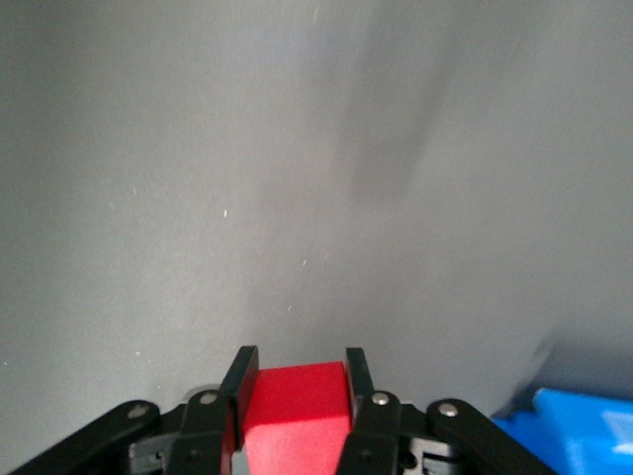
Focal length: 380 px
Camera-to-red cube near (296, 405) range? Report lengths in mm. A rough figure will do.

~128 millimetres.

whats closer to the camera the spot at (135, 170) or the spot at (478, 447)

The spot at (478, 447).

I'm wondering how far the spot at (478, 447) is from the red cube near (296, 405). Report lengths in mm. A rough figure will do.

~58 millimetres.

